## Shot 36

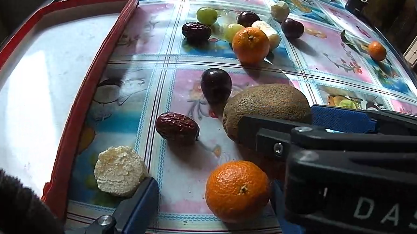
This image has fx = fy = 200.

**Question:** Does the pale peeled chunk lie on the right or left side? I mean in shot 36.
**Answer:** left

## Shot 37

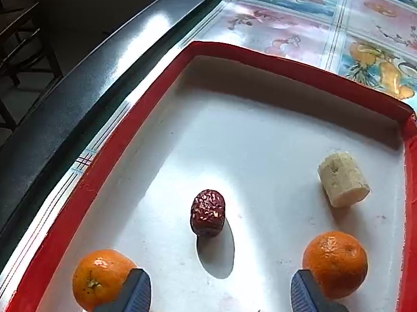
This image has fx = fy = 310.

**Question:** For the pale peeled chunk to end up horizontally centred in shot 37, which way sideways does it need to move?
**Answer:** left

